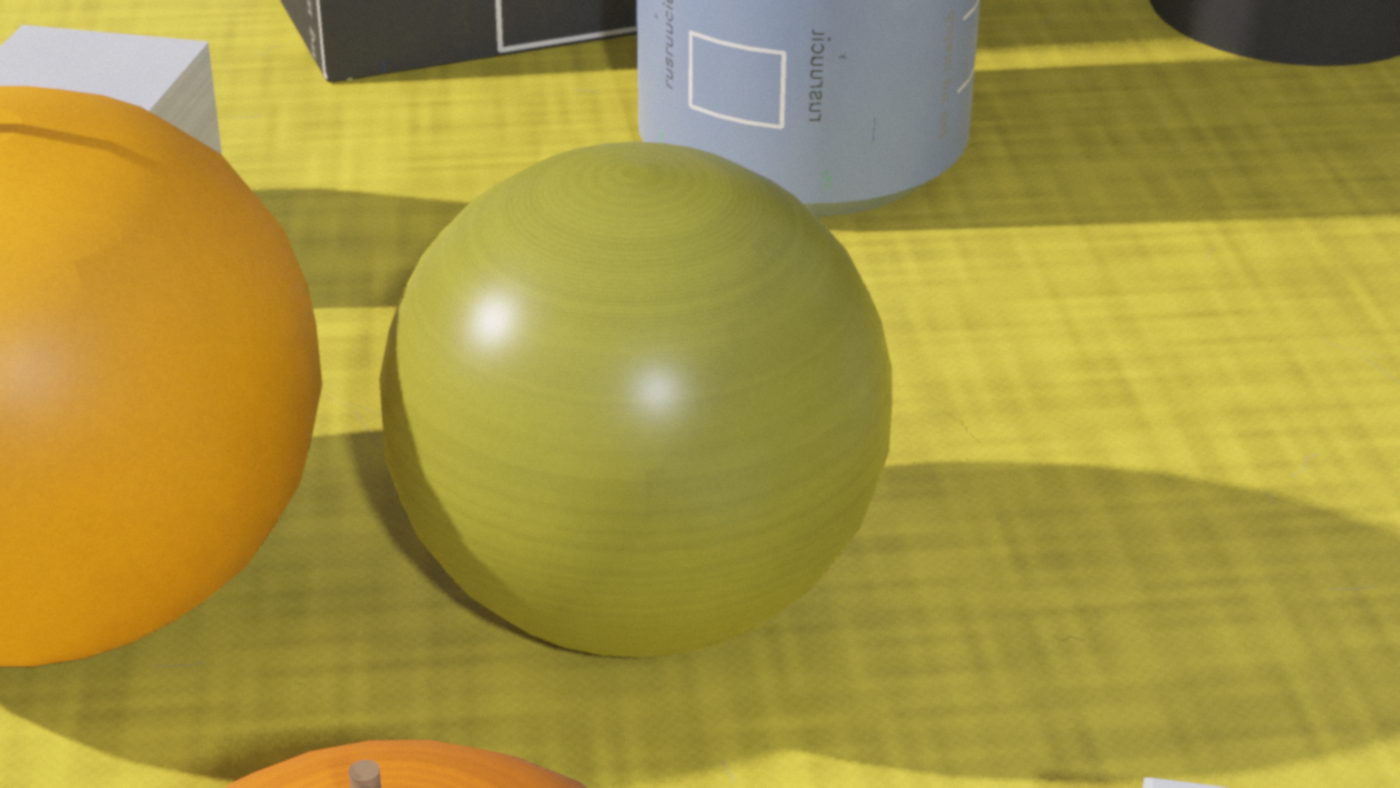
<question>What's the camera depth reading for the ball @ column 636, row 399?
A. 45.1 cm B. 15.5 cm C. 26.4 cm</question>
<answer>C. 26.4 cm</answer>
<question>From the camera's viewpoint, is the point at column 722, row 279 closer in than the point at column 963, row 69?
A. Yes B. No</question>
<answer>A. Yes</answer>
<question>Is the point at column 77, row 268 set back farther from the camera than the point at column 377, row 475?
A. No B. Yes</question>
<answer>A. No</answer>
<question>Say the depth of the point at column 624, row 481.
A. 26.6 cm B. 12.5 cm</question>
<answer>A. 26.6 cm</answer>
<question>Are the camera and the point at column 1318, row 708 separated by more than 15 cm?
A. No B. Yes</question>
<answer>B. Yes</answer>
